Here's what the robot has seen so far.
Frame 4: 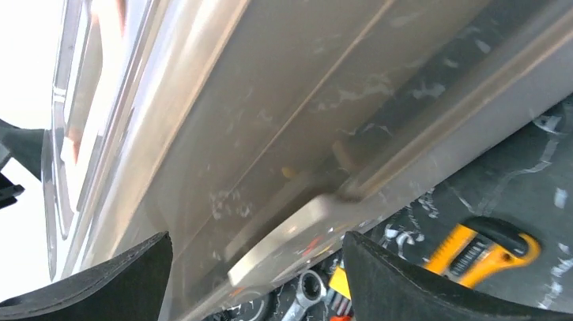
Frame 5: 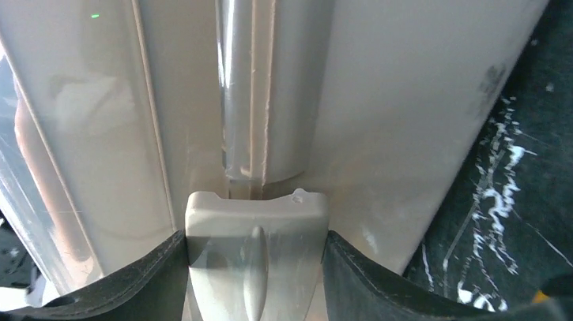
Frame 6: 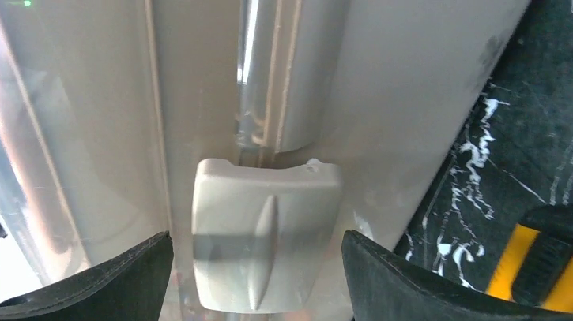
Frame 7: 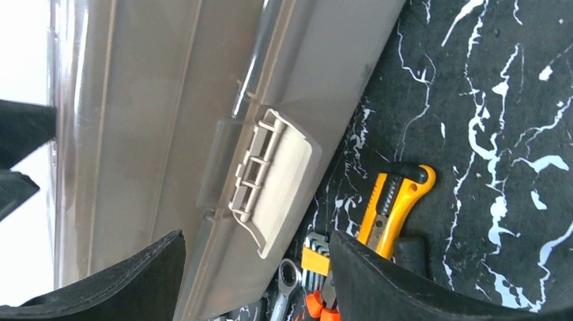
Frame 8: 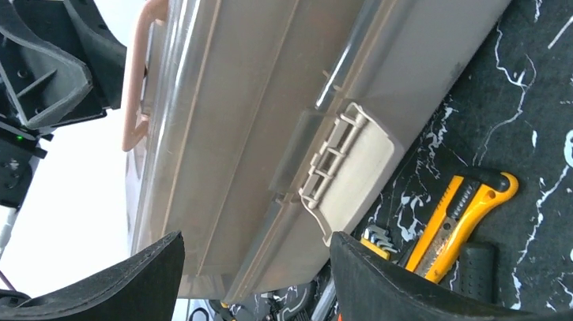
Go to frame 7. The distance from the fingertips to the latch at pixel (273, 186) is 9.1 cm.
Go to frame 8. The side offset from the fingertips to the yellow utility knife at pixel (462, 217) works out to 15.1 cm right.
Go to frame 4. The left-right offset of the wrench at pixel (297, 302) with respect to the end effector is 4.6 cm right.
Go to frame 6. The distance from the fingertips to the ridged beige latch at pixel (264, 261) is 1.7 cm.
